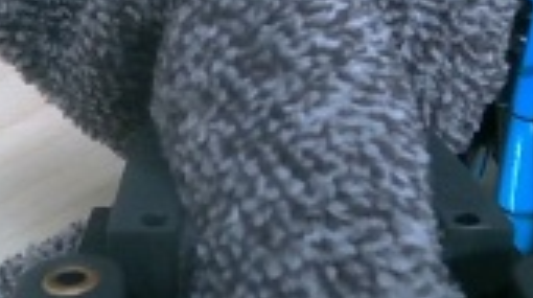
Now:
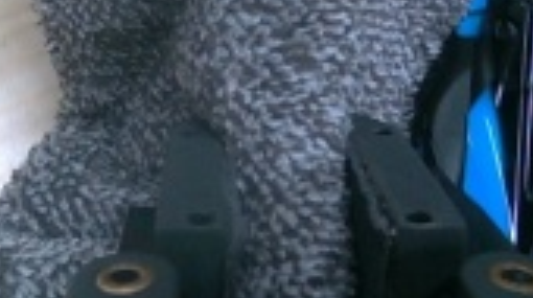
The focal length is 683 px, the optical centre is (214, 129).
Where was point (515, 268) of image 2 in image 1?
on the gripper
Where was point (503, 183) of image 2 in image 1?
out of view
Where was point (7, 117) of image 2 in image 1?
out of view
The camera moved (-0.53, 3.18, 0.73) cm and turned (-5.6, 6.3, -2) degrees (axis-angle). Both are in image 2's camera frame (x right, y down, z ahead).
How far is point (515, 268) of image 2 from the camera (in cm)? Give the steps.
Match in image 1: it moves with the camera, so can't triangulate
Depth ≈ 6.7 cm
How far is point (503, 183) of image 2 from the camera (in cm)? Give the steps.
Match in image 1: out of view, so can't triangulate
Depth ≈ 12.5 cm
